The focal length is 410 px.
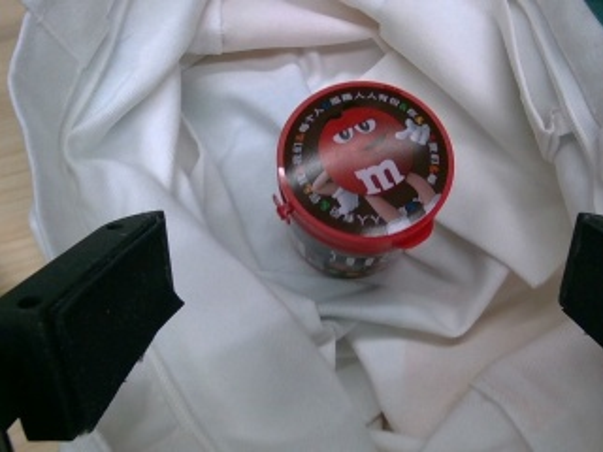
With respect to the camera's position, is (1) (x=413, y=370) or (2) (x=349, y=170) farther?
(1) (x=413, y=370)

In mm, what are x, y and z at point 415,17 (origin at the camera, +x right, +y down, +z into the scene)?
(59, -108, 206)

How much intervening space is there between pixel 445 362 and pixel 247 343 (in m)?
0.09

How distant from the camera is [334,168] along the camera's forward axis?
141 mm

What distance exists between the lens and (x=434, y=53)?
0.20 meters

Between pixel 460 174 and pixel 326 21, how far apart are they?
0.12 m

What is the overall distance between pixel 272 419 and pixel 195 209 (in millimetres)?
94

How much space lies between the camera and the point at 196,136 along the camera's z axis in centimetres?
22.5

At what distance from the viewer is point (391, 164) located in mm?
140

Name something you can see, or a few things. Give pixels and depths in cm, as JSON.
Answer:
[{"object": "red-lidded round candy tub", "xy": [364, 177], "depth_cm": 13.9}]

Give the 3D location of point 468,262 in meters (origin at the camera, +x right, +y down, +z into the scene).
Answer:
(0.080, 0.018, 0.189)

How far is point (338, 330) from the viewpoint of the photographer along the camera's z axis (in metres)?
0.16

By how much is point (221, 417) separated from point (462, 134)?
182 millimetres

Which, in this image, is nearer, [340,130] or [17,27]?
[340,130]

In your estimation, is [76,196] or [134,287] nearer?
[134,287]

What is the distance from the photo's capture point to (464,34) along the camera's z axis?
203mm

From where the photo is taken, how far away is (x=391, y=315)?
0.541 feet

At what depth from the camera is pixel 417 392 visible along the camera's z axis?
163mm
